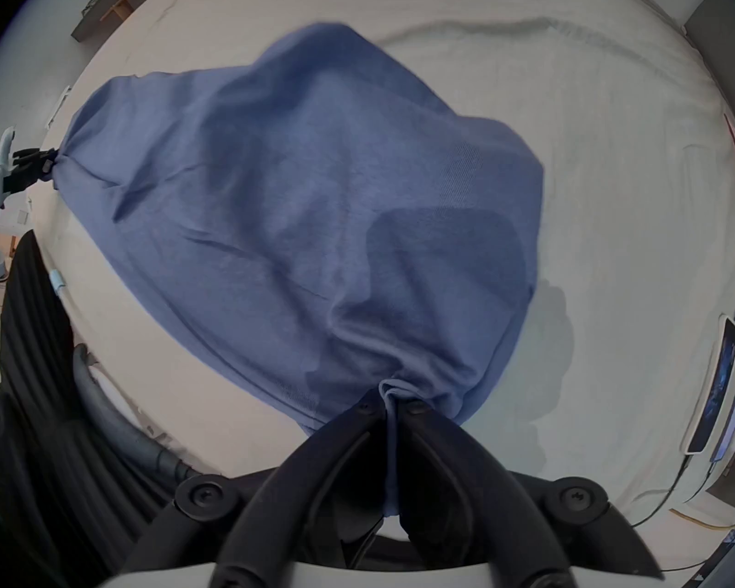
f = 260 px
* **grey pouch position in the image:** not in frame
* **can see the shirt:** YES
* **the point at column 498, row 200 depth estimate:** 11.4 cm
